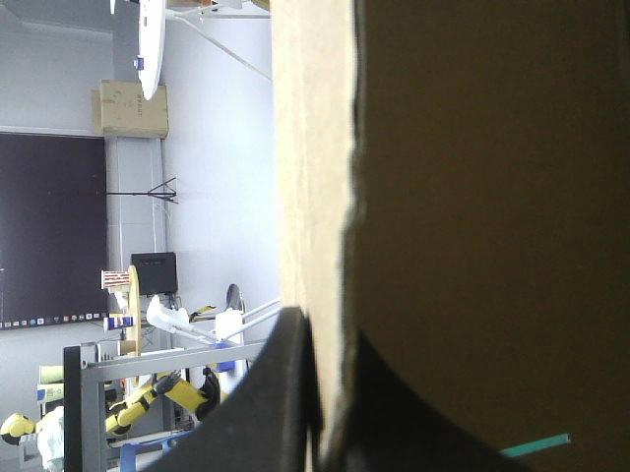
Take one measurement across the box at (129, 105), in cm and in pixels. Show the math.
Actual size ≈ 47.7 cm
Endpoints: (128, 136), (131, 83)
Size in pixels = sqrt((131 - 128)^2 + (136 - 83)^2) = 53 px
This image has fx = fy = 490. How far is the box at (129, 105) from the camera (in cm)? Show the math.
Depth = focal length * actual size / size in pixels = 490 * 47.7 / 53 = 441.0 cm
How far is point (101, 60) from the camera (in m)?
4.465
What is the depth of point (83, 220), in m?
4.161
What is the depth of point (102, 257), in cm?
418.4
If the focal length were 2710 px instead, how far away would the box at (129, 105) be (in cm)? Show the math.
Depth = focal length * actual size / size in pixels = 2710 * 47.7 / 53 = 2439.0 cm
